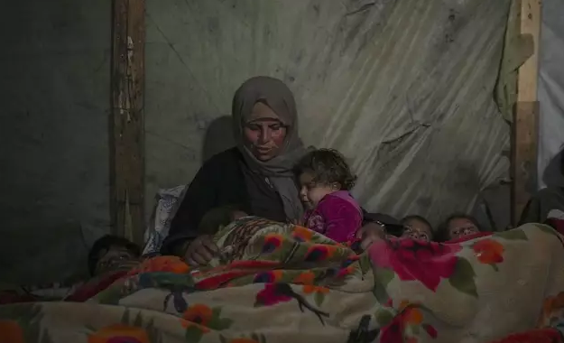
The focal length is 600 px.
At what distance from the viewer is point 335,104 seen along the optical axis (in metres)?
2.28

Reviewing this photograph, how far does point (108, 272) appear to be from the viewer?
4.84 feet

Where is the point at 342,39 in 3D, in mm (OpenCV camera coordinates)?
(227, -497, 2265)

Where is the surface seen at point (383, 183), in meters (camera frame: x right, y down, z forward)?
(0.39, 0.05, 2.32)

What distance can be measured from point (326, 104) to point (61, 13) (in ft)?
3.30

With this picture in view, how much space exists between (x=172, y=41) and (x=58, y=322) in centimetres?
146

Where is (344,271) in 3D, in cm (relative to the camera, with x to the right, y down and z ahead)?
(12, 19, 116)

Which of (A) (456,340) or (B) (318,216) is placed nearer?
(A) (456,340)

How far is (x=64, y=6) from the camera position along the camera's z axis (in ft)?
6.99

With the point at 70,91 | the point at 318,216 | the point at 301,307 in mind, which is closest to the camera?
the point at 301,307

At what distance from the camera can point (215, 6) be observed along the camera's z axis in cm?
220

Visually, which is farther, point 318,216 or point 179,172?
point 179,172

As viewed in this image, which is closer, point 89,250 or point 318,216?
point 318,216

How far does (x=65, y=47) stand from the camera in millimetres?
2138

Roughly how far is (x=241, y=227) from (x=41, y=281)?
3.66 ft

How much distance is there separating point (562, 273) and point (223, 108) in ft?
4.52

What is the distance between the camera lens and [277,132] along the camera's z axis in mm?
1959

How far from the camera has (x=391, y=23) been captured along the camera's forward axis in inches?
89.7

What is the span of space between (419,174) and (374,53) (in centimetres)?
49

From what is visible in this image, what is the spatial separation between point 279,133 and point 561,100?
3.73 feet

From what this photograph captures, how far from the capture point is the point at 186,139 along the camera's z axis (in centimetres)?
224

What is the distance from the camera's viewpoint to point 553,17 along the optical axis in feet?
7.49

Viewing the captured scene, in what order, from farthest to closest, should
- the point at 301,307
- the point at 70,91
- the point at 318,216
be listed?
the point at 70,91 → the point at 318,216 → the point at 301,307
